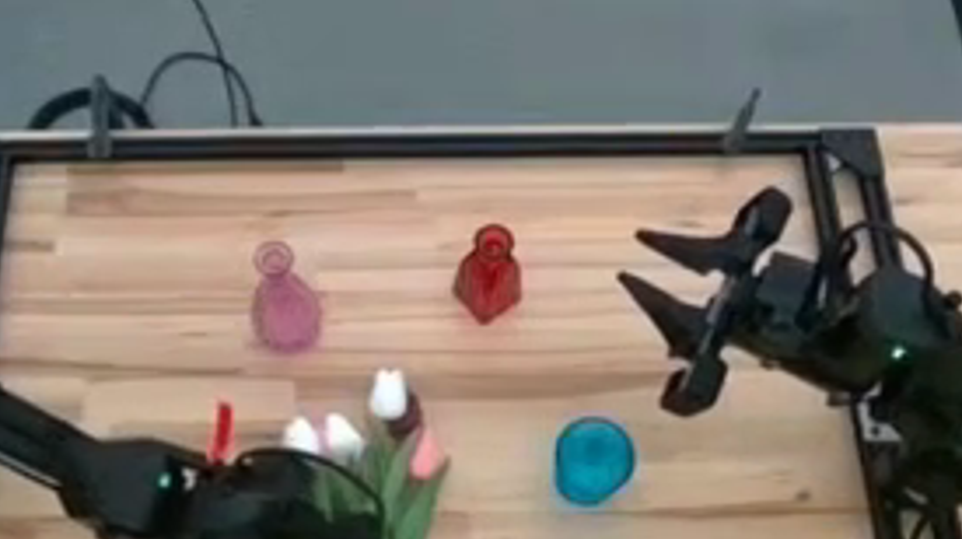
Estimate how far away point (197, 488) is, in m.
0.819
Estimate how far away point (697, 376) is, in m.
0.823
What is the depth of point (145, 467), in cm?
79.7
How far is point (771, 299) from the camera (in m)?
0.793
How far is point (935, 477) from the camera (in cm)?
91.6
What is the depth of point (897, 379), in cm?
83.7
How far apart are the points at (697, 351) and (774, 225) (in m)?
0.116
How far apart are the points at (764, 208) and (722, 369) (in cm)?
13.4
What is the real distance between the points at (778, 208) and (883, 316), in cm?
12.9
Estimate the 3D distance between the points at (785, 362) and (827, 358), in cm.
3.1
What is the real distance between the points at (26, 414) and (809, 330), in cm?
56.9
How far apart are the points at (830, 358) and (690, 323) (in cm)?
11.1
